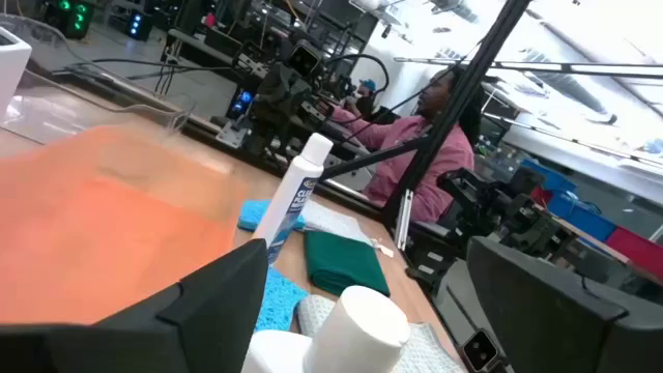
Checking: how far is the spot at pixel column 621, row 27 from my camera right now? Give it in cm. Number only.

333.0

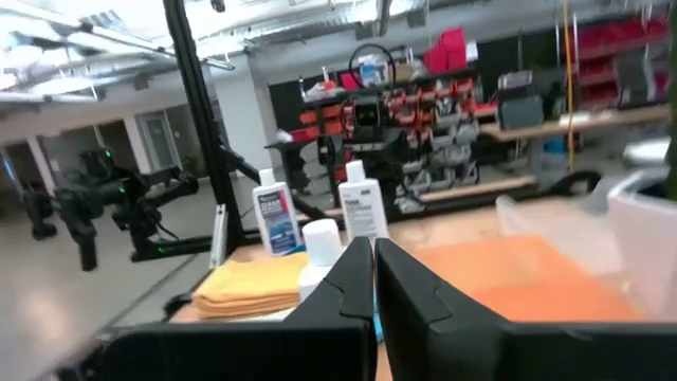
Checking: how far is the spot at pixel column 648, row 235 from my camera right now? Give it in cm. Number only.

28.8

